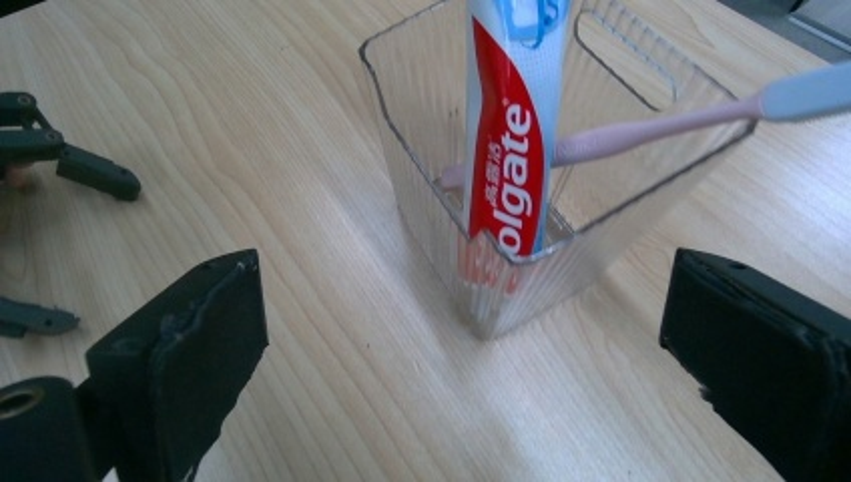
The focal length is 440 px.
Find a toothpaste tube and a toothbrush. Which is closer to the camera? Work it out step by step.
Toothpaste tube: pixel (514, 27), depth ≈ 15.4 cm
Toothbrush: pixel (807, 95), depth ≈ 12.1 cm
Compare the depths: 12.1 < 15.4
Closer: toothbrush
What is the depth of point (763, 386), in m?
0.07
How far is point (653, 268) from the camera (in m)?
0.23
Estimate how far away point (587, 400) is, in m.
0.20
